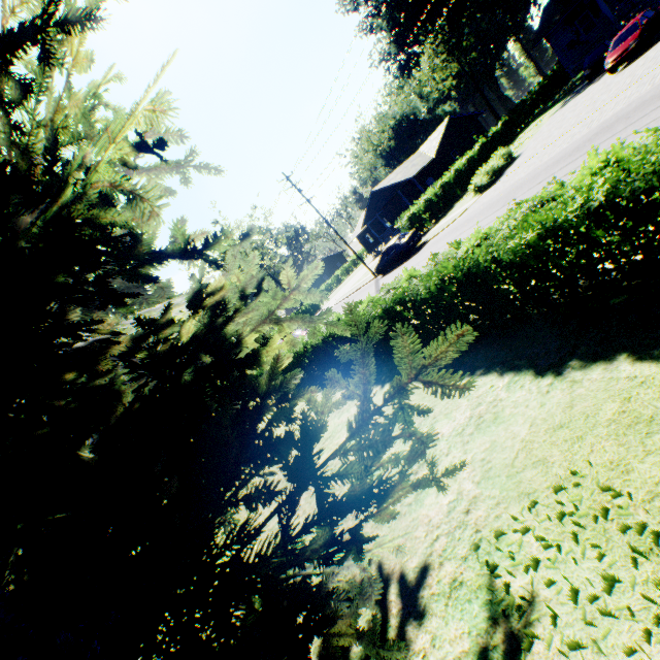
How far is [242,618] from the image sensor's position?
189 cm

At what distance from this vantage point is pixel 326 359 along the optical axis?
14109 millimetres

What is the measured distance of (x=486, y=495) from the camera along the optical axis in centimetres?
386

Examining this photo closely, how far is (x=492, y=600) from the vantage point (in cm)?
297

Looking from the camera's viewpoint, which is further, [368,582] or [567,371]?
[567,371]

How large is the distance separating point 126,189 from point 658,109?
14247 mm

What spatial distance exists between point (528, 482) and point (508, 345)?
113 inches

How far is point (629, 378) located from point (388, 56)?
223 feet

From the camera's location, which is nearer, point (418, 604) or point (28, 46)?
point (28, 46)

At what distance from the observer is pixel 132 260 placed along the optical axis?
266cm

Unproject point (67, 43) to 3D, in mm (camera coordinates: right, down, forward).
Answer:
(-2314, -2524, 2910)

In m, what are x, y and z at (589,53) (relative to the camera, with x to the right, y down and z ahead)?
(20.35, -21.72, 25.89)

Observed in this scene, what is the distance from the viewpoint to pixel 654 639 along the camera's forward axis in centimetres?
212

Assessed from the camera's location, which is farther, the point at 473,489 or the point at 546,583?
the point at 473,489

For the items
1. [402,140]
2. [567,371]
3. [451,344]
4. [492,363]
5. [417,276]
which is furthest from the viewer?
[402,140]

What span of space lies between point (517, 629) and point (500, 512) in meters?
1.06

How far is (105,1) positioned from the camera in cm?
264

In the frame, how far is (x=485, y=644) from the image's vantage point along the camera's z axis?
9.06ft

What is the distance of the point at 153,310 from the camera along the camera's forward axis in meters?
4.61

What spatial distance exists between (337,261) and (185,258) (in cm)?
7576

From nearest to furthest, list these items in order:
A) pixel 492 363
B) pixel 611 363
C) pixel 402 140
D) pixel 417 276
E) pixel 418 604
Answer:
pixel 418 604, pixel 611 363, pixel 492 363, pixel 417 276, pixel 402 140

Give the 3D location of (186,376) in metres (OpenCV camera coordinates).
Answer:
(-1.93, 0.63, 4.43)

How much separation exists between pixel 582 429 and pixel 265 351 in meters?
3.93
